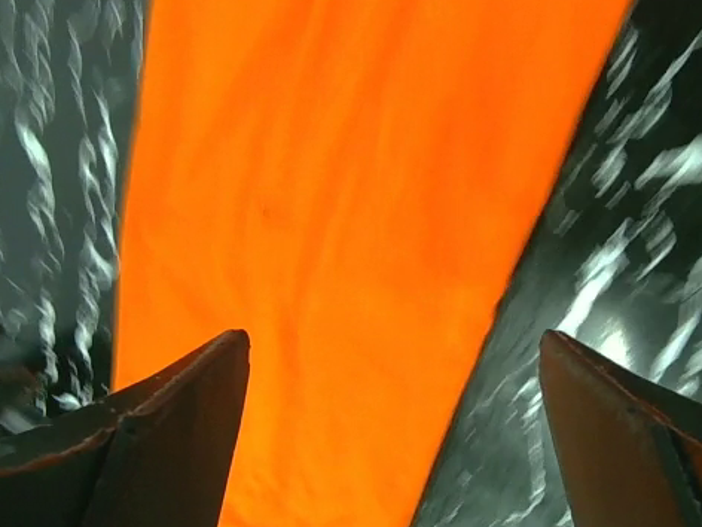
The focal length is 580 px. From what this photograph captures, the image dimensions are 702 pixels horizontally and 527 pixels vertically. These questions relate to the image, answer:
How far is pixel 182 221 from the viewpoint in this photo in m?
0.30

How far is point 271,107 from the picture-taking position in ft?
0.84

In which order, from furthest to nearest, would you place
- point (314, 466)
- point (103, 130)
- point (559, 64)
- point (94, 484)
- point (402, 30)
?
point (103, 130) > point (314, 466) > point (402, 30) > point (559, 64) > point (94, 484)

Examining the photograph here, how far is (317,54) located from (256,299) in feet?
0.38

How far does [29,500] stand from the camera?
0.06 metres

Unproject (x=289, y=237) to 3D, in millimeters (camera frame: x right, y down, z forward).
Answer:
(-27, -12, 265)

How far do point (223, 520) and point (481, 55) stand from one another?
274 millimetres

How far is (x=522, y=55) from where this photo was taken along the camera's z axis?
0.667ft

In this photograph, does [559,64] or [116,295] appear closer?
[559,64]

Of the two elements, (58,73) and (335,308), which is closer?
(335,308)

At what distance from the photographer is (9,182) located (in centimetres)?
37.2

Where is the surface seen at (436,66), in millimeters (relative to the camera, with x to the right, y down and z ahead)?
(33, -75, 220)

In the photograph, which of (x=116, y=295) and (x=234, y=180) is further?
(x=116, y=295)

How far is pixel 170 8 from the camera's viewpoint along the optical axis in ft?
0.90

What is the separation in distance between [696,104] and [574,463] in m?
0.13

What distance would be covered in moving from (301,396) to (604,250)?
6.09 inches

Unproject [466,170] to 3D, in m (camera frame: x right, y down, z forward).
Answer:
(0.044, -0.036, 0.221)

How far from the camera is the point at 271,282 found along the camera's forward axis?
276 mm

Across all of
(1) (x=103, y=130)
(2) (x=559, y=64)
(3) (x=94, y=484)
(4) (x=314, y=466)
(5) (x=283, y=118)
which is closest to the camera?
(3) (x=94, y=484)

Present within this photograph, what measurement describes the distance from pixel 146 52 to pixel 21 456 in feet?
0.86

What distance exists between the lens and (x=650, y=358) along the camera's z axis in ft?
0.67

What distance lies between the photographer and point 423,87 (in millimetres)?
224

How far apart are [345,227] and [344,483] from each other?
125 mm
